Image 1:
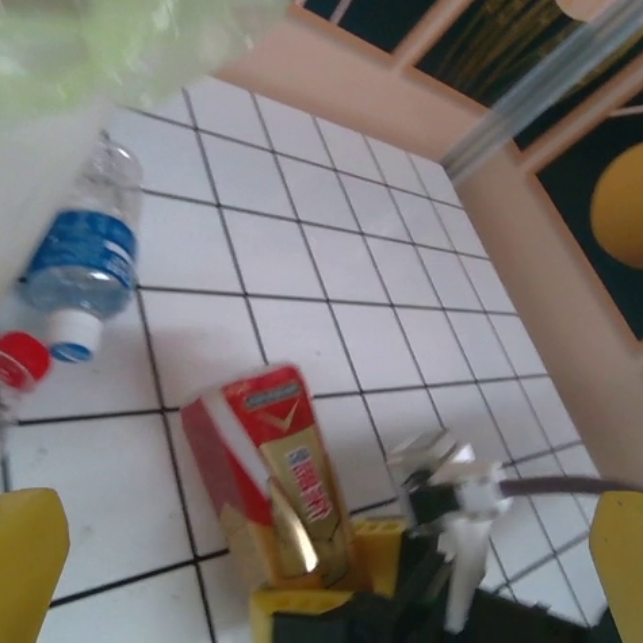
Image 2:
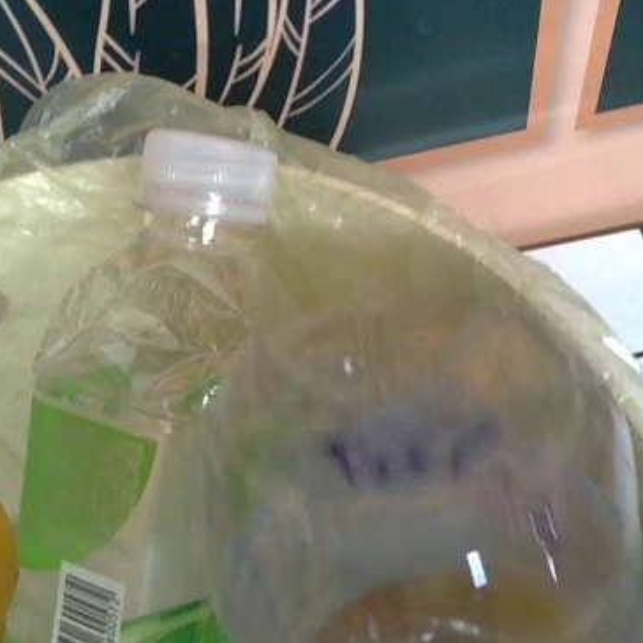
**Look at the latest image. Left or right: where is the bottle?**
left

